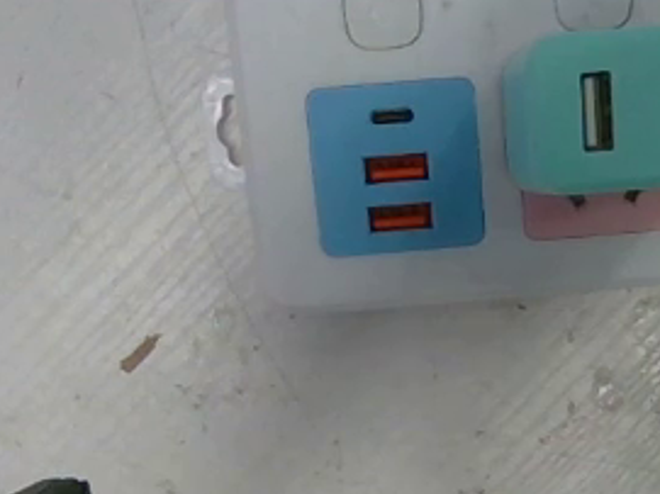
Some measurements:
> Using depth, how far is the point at (147, 480) from the point at (256, 86)? Answer in a sentence.
The distance is about 4.1 inches.
> Give me the direct distance from the point at (544, 64) to the point at (539, 490). Tell me briefly.
approx 4.8 inches
> Which is at a greater distance from the camera, the point at (539, 490) or the point at (544, 64)? Tell me briefly.
Probably the point at (539, 490).
> Q: distance between the point at (191, 181) and the point at (220, 273)? Answer in a sentence.
My estimate is 0.9 inches.
> quick check: the point at (269, 57) or the point at (220, 273) closer to cam? Tell me briefly.
Closer: the point at (269, 57)
> Need depth of the point at (256, 86) from the camera. Tell me briefly.
8.6 inches from the camera.
